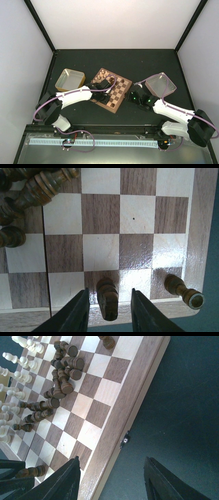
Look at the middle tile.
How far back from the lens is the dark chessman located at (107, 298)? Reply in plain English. In camera coordinates, the dark chessman located at (107, 298) has a depth of 94mm.
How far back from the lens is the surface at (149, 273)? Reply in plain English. In camera coordinates, the surface at (149, 273) has a depth of 120mm.
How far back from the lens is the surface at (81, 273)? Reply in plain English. In camera coordinates, the surface at (81, 273) has a depth of 111mm.
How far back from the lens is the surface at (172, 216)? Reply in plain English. In camera coordinates, the surface at (172, 216) has a depth of 114mm.
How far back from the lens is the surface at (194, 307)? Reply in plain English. In camera coordinates, the surface at (194, 307) has a depth of 96mm.
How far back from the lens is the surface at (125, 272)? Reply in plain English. In camera coordinates, the surface at (125, 272) has a depth of 116mm.
